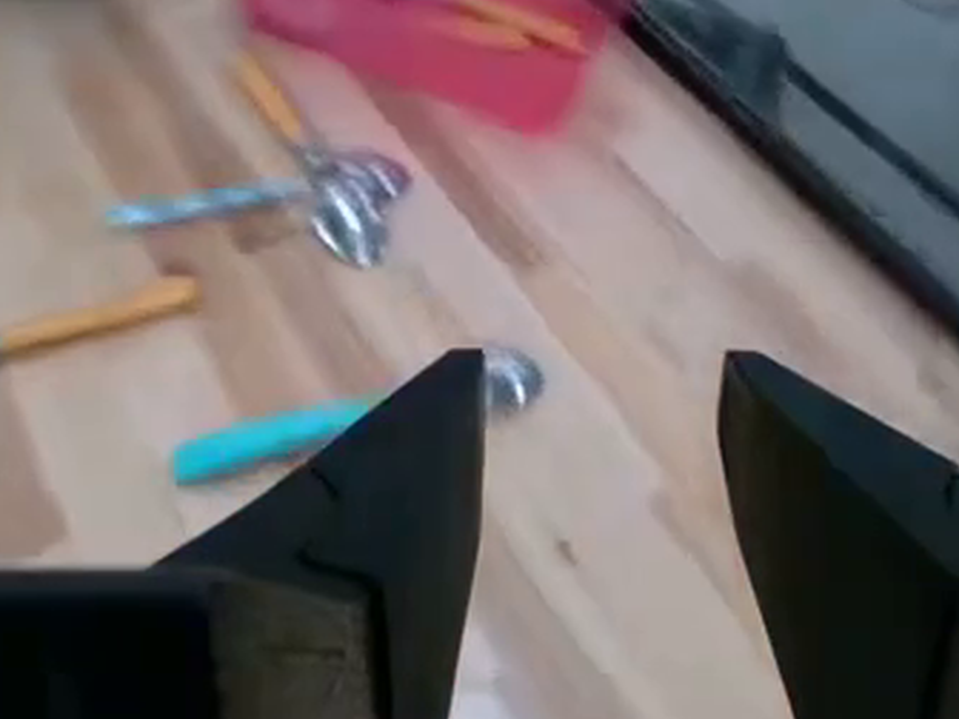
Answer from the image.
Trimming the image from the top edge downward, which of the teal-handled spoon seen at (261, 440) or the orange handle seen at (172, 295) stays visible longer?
The teal-handled spoon
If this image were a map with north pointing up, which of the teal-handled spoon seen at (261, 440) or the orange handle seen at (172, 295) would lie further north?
The orange handle
